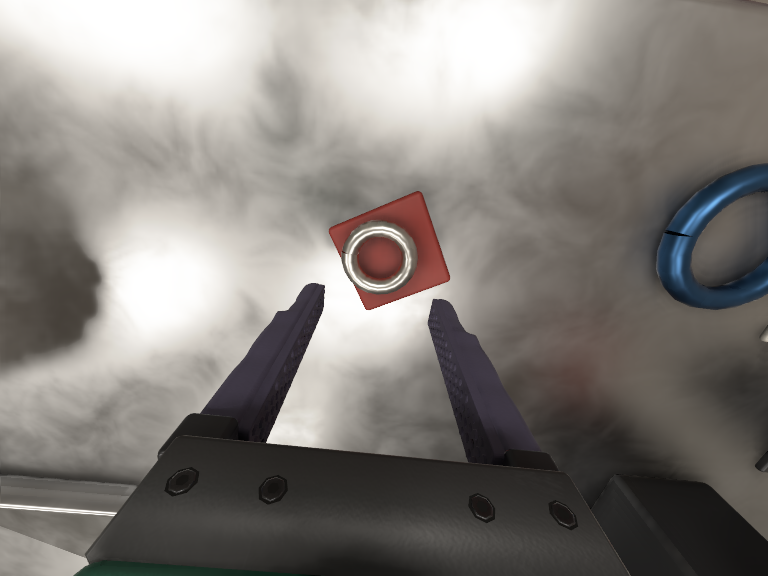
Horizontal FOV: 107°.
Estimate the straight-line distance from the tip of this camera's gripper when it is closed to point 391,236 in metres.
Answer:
0.049

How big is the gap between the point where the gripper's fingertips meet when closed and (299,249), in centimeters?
8.1

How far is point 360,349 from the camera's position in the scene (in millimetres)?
243

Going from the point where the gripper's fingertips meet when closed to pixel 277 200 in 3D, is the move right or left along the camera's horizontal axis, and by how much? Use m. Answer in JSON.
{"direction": "left", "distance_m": 0.070}

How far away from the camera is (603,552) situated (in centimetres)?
4.7

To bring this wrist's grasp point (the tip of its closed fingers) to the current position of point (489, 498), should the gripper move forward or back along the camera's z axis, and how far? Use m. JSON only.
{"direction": "back", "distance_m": 0.115}

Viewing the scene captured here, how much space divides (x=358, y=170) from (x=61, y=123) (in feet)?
0.612

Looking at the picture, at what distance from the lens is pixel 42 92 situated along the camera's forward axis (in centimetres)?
17.2

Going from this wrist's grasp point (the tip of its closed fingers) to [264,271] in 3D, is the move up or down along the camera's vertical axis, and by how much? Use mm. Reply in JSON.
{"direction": "up", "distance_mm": 22}

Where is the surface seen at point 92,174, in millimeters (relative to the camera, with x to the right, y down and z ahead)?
(-194, -75, 189)

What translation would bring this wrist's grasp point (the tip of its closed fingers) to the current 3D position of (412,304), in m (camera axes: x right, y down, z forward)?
(0.026, 0.004, 0.059)

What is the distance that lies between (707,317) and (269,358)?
0.332 meters

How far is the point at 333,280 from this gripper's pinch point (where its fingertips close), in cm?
6.4

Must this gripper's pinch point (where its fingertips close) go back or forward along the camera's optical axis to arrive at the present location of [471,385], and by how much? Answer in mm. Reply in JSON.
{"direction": "back", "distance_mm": 69}

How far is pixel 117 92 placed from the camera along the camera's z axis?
0.172 meters

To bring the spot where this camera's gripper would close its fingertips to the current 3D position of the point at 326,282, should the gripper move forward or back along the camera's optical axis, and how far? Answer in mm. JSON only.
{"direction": "forward", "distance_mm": 51}

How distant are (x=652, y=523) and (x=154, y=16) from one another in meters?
0.529

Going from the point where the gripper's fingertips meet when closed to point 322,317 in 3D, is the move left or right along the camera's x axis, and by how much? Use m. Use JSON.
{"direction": "left", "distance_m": 0.046}

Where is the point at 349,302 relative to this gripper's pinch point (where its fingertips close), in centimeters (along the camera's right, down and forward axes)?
(-2.4, 0.2, 5.8)

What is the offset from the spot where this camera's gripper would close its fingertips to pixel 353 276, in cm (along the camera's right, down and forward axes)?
(-1.7, -1.8, 3.0)
